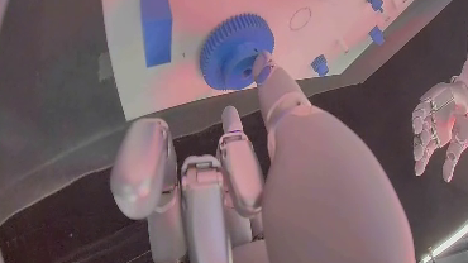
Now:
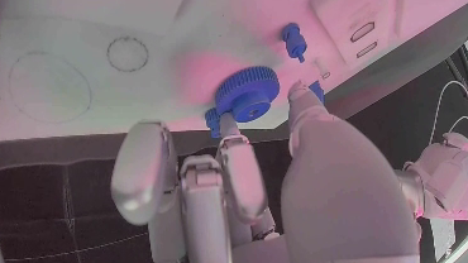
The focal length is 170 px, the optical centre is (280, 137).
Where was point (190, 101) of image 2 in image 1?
[310, 51]
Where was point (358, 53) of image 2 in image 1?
[404, 0]
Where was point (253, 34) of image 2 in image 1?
[356, 1]
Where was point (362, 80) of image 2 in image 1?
[404, 18]
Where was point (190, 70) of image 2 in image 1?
[322, 26]
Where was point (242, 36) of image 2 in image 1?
[351, 2]
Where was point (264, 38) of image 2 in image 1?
[360, 2]
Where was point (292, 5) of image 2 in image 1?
out of view
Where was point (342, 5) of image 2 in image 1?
out of view
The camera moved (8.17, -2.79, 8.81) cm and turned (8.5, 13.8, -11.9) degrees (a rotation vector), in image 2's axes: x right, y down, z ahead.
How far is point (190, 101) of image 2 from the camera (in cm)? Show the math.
In image 1: (310, 51)
Lens distortion: too large to triangulate
Depth ~ 13.7 cm
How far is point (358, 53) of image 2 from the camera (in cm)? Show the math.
In image 1: (404, 0)
Lens distortion: too large to triangulate
Depth ~ 16.3 cm
